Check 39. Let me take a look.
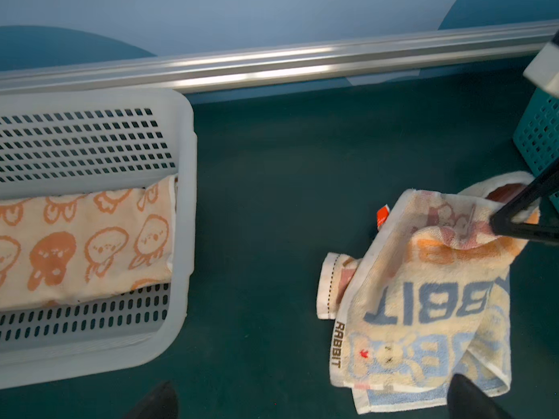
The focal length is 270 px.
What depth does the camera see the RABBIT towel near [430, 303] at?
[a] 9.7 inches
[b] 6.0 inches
[a] 9.7 inches
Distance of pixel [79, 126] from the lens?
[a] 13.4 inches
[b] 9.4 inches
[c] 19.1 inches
[a] 13.4 inches
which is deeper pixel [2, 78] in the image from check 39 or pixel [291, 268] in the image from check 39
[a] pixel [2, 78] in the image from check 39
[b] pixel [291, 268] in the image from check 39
[a] pixel [2, 78] in the image from check 39
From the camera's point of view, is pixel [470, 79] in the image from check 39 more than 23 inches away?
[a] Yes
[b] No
[b] No
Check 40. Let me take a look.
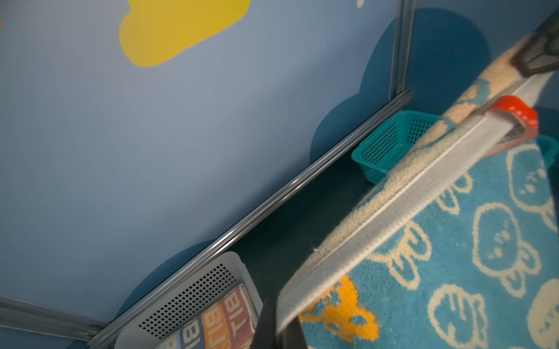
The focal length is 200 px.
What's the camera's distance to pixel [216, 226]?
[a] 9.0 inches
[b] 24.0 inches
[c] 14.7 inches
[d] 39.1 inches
[b] 24.0 inches
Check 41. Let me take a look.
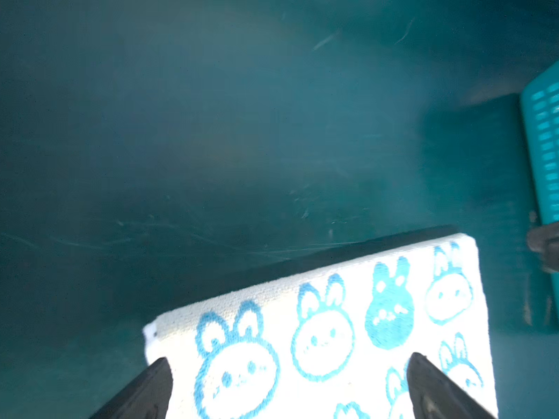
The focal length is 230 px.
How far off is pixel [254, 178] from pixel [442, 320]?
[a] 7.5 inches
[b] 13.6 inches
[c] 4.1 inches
[a] 7.5 inches
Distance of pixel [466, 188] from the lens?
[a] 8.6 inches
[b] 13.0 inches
[a] 8.6 inches
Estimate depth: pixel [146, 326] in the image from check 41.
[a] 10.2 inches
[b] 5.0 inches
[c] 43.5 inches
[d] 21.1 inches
[b] 5.0 inches
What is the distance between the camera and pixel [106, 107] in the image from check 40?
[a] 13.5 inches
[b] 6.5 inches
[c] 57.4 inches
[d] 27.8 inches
[a] 13.5 inches
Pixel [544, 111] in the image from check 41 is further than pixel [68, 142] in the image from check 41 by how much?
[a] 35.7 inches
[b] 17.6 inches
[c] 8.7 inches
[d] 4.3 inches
[d] 4.3 inches
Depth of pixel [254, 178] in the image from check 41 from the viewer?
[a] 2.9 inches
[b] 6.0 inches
[b] 6.0 inches
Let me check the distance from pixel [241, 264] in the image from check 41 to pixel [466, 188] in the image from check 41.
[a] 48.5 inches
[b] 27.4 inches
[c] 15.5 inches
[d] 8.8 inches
[d] 8.8 inches
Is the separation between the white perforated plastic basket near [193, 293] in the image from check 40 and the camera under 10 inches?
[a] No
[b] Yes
[a] No
